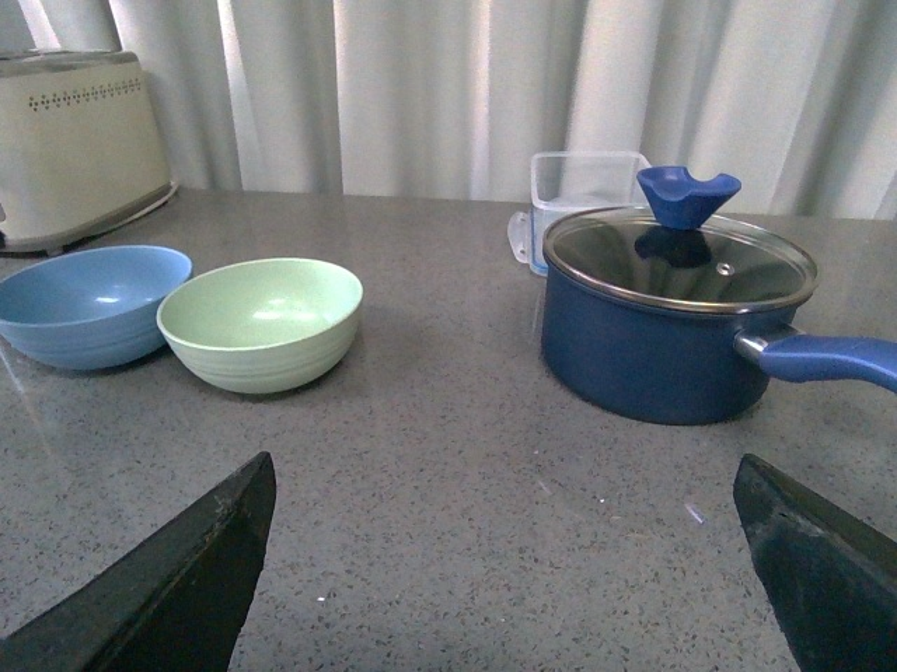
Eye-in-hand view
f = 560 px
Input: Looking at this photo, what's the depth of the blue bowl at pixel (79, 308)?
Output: 17.7 in
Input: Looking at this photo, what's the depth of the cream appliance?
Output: 24.2 in
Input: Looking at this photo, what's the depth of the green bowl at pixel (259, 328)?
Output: 17.3 in
